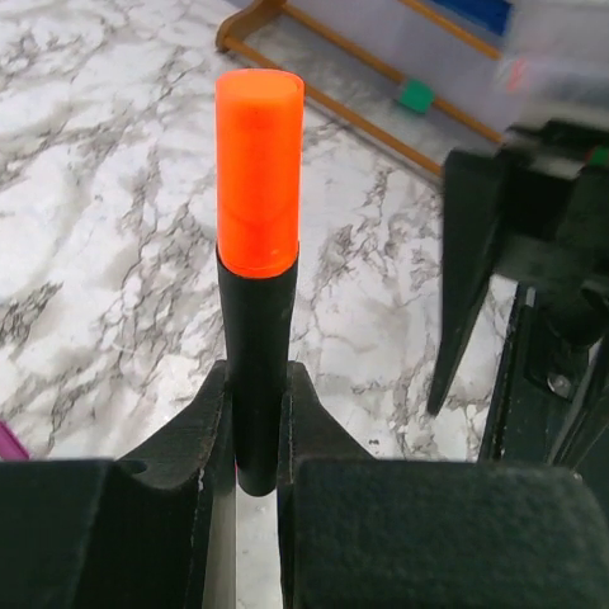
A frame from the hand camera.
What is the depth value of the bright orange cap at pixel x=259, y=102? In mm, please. 79 millimetres
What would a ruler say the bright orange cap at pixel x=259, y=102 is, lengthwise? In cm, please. 3.6 centimetres
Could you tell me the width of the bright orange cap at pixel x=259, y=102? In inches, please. 0.6 inches
